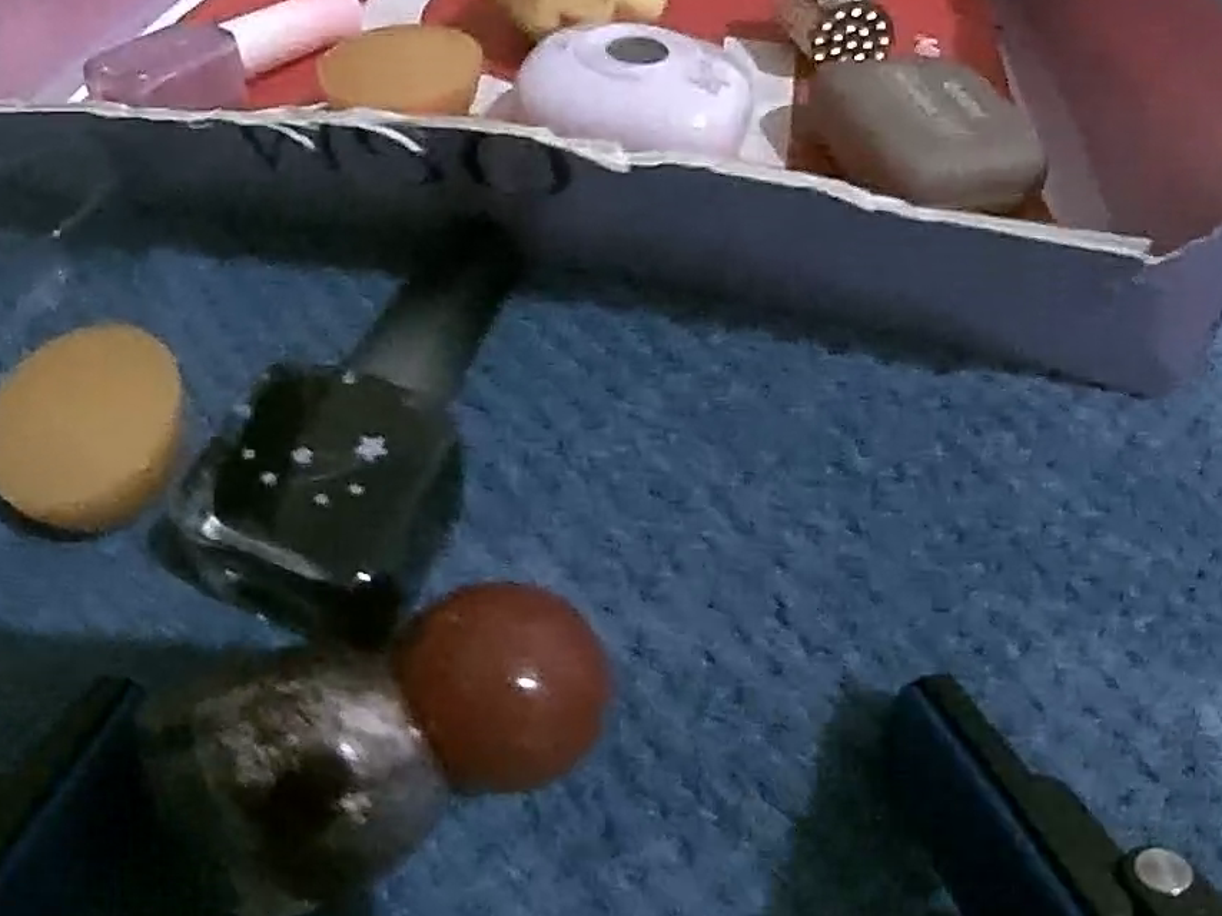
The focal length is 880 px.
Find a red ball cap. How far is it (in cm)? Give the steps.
Location: (500, 670)
Edges: (462, 590), (556, 778)
Apparent size = sqrt((556 - 462)^2 + (778 - 590)^2) = 210 px
Actual size: about 2.5 cm
Depth = focal length * actual size / apparent size = 880 * 2.5 / 210 = 10.5 cm
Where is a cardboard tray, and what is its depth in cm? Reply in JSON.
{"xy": [1175, 140], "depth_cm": 14.6}
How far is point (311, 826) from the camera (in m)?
0.086
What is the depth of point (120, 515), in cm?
12.6
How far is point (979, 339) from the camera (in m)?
0.147
